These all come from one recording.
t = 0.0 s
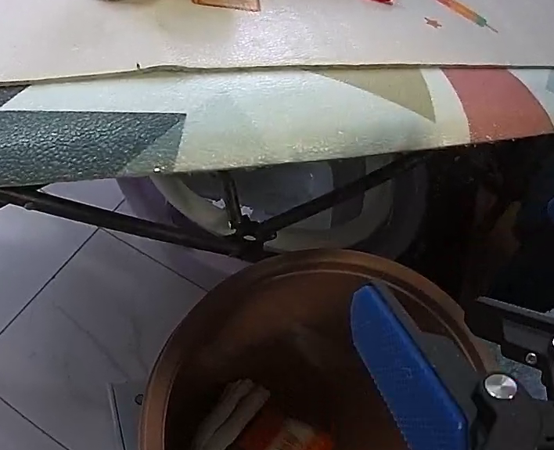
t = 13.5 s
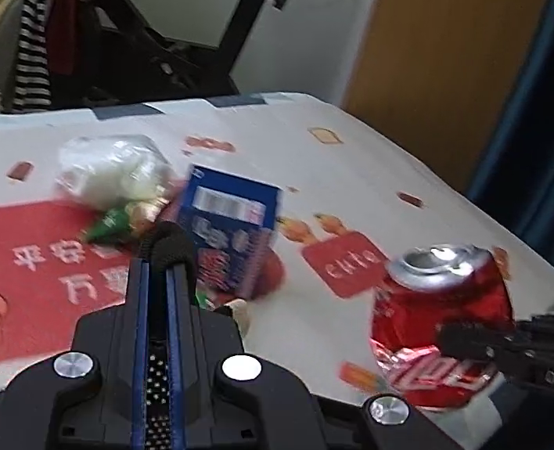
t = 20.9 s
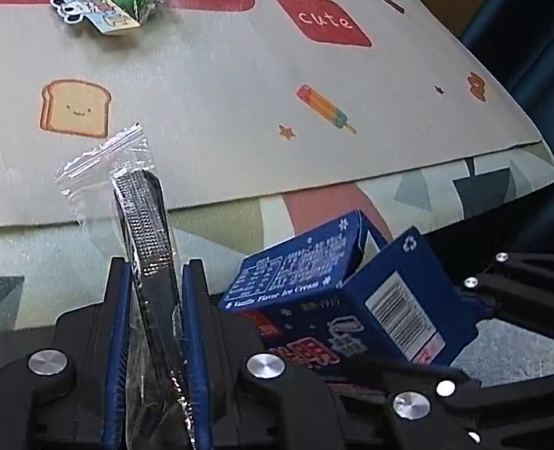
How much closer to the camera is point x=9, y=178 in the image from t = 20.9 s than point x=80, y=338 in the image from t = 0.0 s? 0.390 m
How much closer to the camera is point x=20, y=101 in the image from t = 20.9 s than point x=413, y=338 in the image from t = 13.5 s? 0.063 m
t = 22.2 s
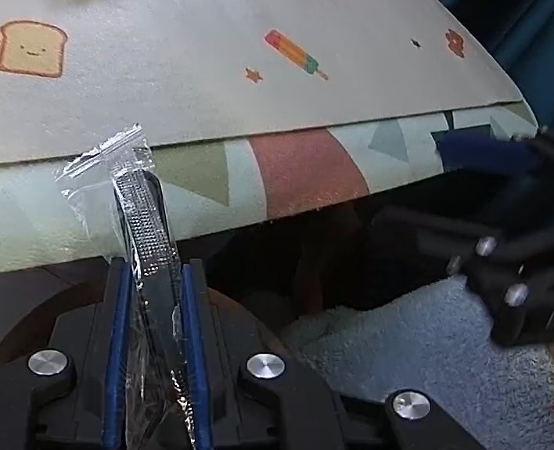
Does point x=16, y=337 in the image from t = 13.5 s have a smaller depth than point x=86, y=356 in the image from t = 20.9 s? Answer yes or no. no
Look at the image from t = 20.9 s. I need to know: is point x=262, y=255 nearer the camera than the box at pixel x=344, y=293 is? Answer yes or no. no
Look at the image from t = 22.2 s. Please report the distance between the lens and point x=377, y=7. about 0.460 m
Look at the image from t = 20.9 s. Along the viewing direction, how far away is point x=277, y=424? about 0.075 m
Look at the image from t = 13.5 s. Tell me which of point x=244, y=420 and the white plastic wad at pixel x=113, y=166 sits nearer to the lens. point x=244, y=420
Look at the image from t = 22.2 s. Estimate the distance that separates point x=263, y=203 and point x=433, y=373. about 0.199 m
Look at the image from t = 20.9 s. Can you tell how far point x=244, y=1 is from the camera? about 0.400 m
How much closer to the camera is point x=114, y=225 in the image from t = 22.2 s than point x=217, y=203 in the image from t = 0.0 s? 0.376 m
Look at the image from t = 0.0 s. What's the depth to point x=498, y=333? about 0.175 m
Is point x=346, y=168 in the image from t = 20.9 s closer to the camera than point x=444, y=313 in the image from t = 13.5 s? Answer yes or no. no
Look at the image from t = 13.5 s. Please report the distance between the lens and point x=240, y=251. about 0.387 m
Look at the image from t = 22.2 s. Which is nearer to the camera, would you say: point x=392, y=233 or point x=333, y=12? point x=392, y=233
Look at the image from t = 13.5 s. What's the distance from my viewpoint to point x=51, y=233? about 0.408 m
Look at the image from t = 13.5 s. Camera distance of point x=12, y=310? about 0.334 m
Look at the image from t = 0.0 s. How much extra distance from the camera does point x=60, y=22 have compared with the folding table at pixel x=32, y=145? about 0.039 m
